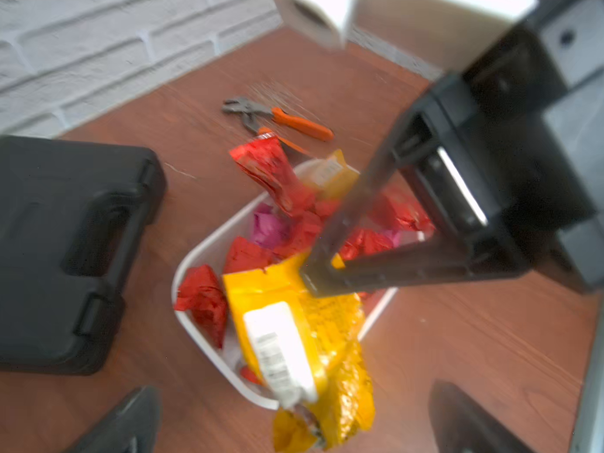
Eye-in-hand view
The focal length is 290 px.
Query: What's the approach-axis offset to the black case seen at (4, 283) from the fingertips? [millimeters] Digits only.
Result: 144
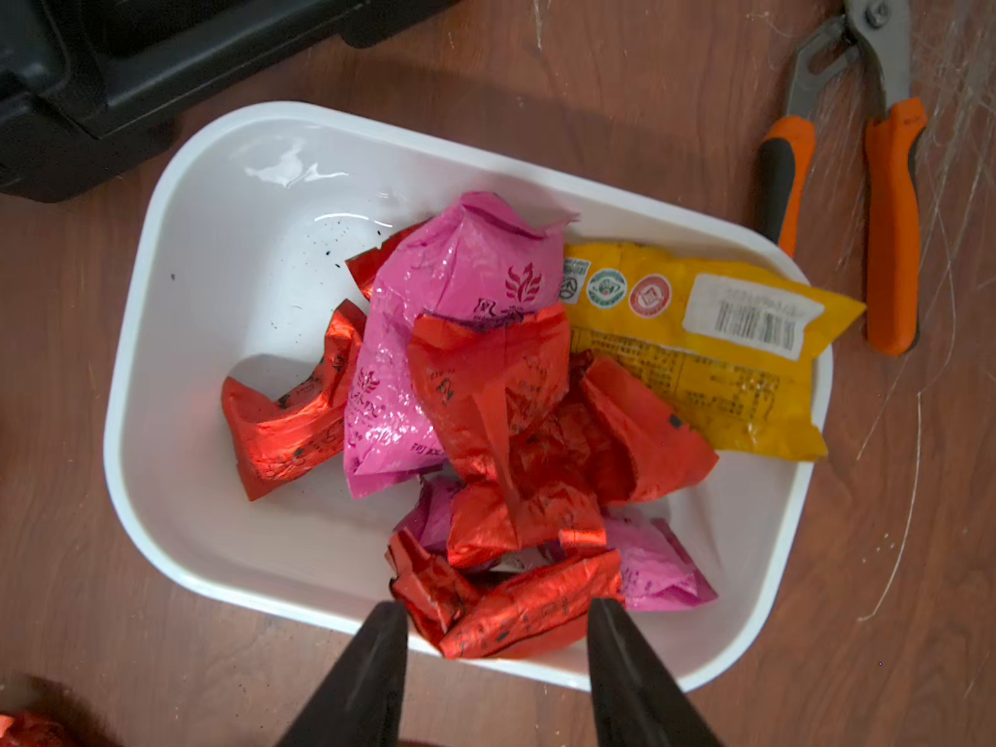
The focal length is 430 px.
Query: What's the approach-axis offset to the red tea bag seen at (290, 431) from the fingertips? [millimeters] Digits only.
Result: 89
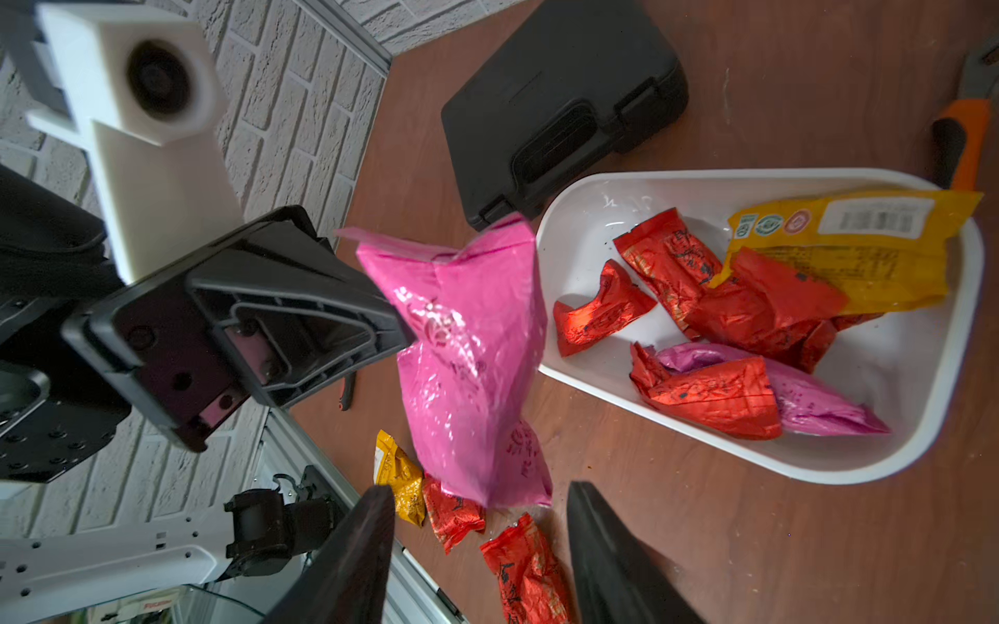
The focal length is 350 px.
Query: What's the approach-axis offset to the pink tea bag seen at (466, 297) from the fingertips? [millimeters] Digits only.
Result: 24
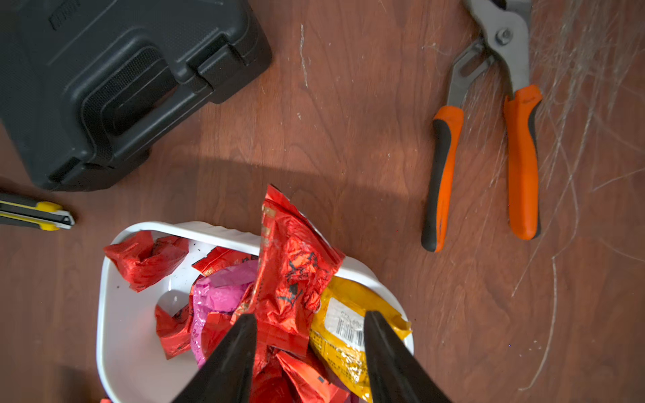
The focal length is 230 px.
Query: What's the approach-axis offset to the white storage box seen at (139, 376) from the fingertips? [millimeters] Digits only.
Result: 54
